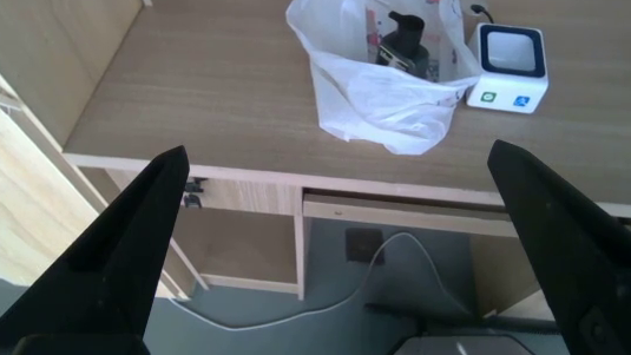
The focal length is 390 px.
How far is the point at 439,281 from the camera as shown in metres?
1.104

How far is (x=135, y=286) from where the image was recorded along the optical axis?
0.092 metres

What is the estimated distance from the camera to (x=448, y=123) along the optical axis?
497 mm

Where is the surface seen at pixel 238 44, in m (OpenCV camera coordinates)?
(-0.121, -0.208, 0.611)

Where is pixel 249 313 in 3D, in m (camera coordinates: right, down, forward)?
(-0.178, 0.360, 1.045)

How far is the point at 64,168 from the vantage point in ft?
1.652

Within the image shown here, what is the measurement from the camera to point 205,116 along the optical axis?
52.8cm

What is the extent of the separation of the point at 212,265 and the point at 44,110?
0.628 metres

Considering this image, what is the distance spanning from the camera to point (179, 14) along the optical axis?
0.649 meters

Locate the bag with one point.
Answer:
[378,54]

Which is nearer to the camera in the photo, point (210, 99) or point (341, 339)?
point (210, 99)

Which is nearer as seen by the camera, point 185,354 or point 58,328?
point 58,328

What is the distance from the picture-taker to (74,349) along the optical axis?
6.5cm

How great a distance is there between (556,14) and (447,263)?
0.689 m

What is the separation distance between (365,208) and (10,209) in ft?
1.838

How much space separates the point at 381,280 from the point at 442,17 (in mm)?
748

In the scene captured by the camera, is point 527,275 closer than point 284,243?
Yes

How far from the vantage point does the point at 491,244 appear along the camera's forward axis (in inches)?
40.87
